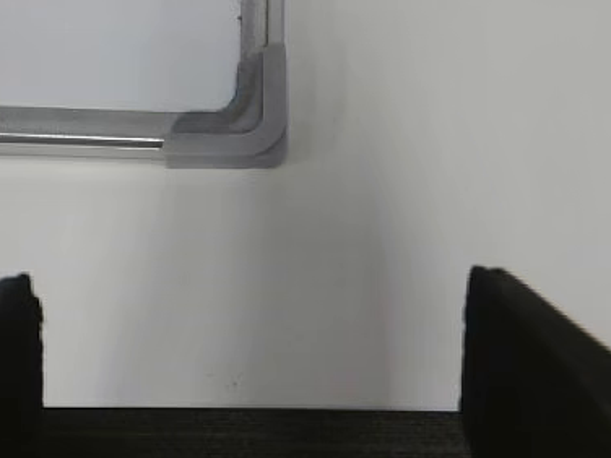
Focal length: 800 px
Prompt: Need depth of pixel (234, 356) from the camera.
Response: Roughly 29.2 centimetres.

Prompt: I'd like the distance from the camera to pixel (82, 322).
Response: Roughly 28.9 centimetres.

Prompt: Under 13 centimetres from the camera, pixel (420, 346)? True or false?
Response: False.

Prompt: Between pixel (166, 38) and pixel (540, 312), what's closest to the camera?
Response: Pixel (540, 312).

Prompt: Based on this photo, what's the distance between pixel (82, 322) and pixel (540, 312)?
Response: Roughly 21.5 centimetres.

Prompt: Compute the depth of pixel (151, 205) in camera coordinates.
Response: Roughly 30.2 centimetres.

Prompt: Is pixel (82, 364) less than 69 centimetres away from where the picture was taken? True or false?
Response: True.

